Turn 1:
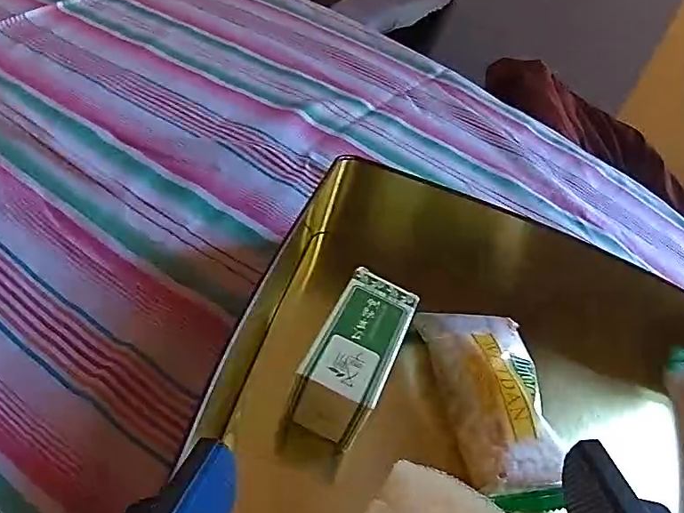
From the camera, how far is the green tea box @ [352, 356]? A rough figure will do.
0.21 m
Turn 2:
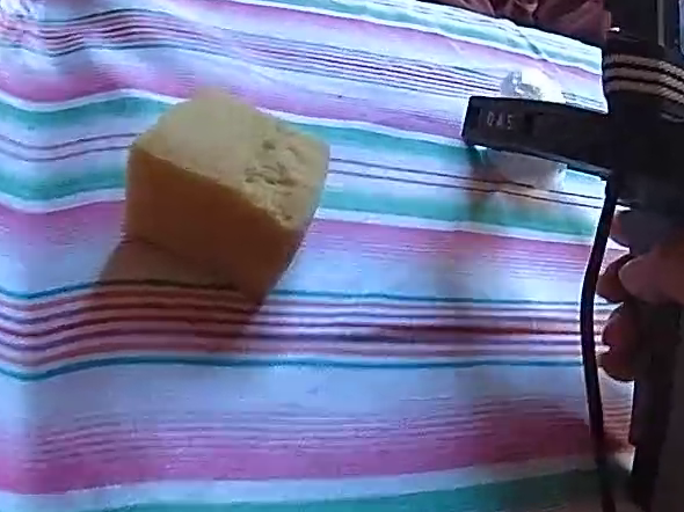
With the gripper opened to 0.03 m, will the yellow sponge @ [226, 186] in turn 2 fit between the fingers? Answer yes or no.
no
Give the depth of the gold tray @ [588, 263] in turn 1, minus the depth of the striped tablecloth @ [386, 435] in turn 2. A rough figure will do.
0.07 m
